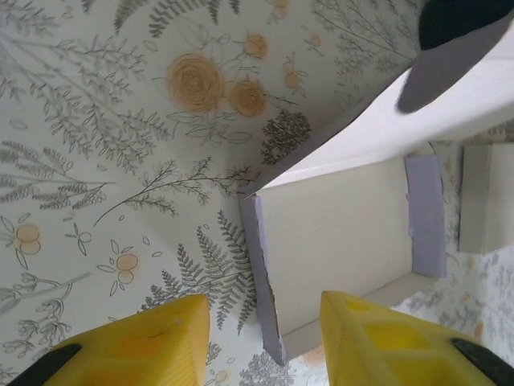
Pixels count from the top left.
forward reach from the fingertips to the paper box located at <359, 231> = 18.9 centimetres.
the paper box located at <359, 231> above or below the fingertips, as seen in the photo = Above.
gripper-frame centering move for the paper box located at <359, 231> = Right: 9.5 centimetres / down: 9.4 centimetres.
